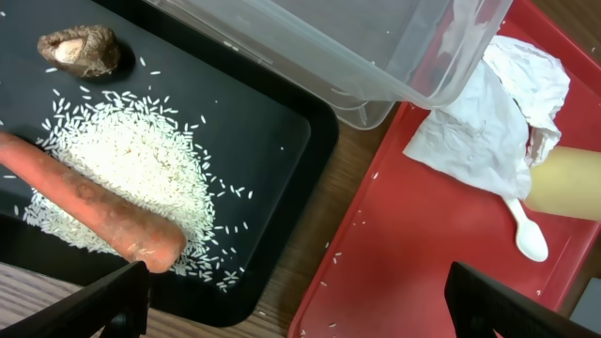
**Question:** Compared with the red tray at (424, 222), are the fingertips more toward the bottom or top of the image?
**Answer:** Bottom

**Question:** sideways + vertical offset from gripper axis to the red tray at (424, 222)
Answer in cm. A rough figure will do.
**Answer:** Right: 12 cm, down: 11 cm

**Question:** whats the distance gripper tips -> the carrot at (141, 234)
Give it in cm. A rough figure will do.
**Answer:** About 16 cm

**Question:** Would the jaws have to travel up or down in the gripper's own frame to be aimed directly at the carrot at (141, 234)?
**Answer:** Down

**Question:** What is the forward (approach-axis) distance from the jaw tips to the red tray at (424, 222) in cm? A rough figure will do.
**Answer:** About 18 cm

